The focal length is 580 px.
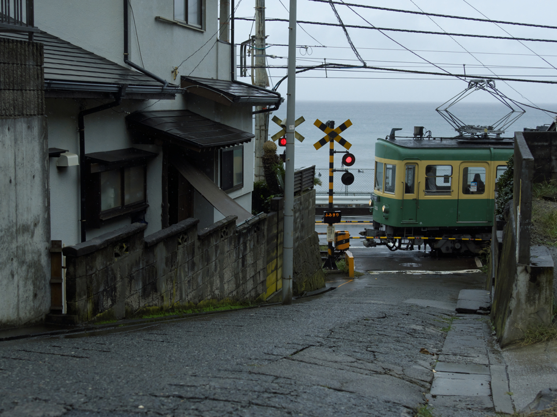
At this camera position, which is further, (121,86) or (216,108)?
(216,108)

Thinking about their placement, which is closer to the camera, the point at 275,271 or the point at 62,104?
the point at 62,104

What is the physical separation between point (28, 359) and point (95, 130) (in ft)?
14.1

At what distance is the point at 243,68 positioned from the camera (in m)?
15.6

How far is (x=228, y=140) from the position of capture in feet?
35.3

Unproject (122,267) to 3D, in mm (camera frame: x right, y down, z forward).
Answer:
(-1783, 678, 6644)

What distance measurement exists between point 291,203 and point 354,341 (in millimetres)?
5033

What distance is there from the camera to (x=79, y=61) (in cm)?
786

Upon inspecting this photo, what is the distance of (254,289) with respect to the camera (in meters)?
11.2

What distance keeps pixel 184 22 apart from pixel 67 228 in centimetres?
525

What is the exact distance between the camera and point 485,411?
181 inches

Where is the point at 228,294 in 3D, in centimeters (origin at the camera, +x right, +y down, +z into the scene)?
(-85, 146, 985)

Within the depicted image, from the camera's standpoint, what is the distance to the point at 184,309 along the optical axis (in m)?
8.22

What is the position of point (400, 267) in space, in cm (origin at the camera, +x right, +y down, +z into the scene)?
(375, 182, 1799)

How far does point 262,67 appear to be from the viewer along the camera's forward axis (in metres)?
19.2

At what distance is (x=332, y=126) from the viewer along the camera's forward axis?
54.4ft

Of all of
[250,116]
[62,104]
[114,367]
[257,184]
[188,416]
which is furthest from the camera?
[257,184]

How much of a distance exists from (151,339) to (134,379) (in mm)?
1470

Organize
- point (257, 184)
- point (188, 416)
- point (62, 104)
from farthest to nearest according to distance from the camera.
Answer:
point (257, 184), point (62, 104), point (188, 416)

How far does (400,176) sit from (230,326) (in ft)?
39.6

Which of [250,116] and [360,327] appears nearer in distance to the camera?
[360,327]

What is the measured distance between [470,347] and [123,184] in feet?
18.5

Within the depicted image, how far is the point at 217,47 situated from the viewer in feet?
42.2
